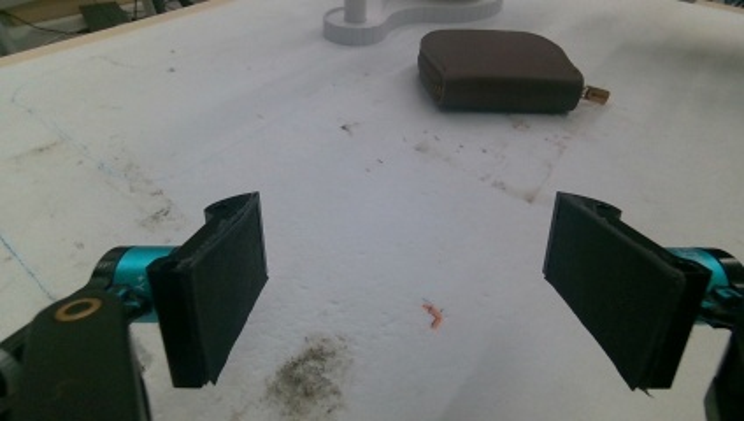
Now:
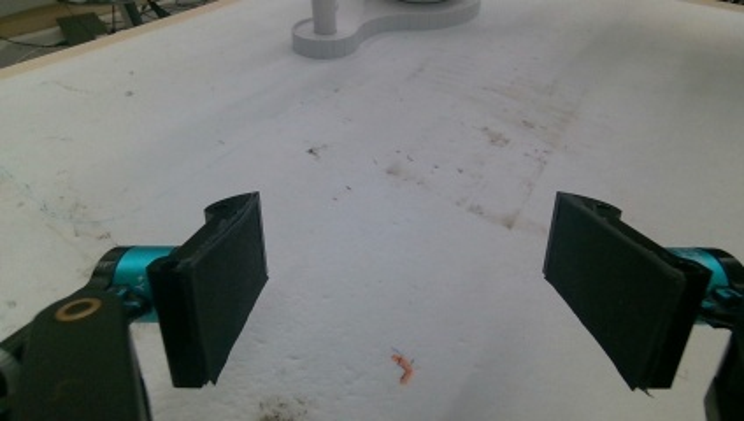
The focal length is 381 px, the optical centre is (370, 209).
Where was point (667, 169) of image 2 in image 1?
[682, 158]
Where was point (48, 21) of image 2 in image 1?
[71, 9]
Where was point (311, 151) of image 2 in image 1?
[344, 128]
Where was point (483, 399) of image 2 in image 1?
[506, 343]
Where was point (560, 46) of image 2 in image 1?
[581, 42]
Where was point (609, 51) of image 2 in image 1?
[629, 49]
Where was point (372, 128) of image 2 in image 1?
[401, 110]
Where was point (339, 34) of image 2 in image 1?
[369, 22]
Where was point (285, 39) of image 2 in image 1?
[315, 26]
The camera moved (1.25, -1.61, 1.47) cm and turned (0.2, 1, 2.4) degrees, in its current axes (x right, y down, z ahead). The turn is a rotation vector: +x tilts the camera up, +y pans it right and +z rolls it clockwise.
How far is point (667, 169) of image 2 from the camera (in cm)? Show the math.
Match in image 1: (682, 158)
Lens distortion: small
Corrected for the turn = (682, 158) rotated by (-0.2, -1, -2.4) degrees = (669, 147)
Shift in y = 147 - 169 = -22 px
Pixels from centre = 147 - 209 = -62 px
Depth = (focal length * move down - pixels from centre * move ahead) / shift = (381 * (-1.61) - (-62) * 1.47) / (-22) = (-613.41 - (-91.14)) / (-22) = -522.27 / (-22) = 23.7 cm
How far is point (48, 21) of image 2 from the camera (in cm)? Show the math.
Match in image 1: (71, 9)
Lens distortion: small
Corrected for the turn = (71, 9) rotated by (-0.2, -1, -2.4) degrees = (52, 21)
Shift in x = 52 - 48 = 4 px, too small to triangulate
Depth by eye: about 189.3 cm
